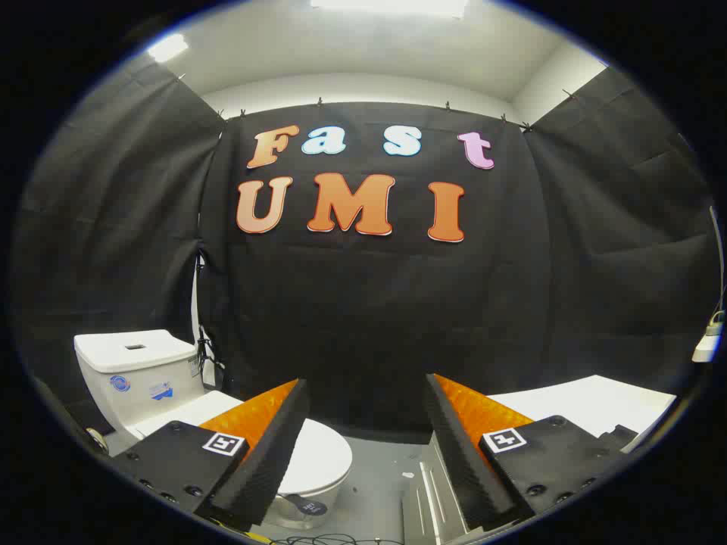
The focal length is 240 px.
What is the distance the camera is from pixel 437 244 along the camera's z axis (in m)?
1.066

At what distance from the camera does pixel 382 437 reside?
41.67 inches

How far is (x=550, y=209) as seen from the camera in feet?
3.308

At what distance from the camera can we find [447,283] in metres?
1.051

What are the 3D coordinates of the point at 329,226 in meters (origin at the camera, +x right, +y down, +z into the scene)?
(-0.165, -0.251, 1.142)

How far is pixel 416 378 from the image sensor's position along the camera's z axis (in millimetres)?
1050

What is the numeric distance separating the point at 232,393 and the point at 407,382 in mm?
1194

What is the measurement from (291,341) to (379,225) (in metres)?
0.781

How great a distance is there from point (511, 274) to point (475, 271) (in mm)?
200

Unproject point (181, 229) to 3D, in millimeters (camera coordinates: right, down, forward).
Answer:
(-1094, -300, 1136)

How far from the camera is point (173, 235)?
107.8cm

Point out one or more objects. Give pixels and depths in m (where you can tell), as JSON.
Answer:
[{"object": "grey floor", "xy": [376, 484]}, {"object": "black cloth wall", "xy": [369, 317], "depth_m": 1.093}]

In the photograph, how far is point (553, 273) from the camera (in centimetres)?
99.9

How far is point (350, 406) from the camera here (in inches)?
43.33

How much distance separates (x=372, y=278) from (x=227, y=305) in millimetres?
911
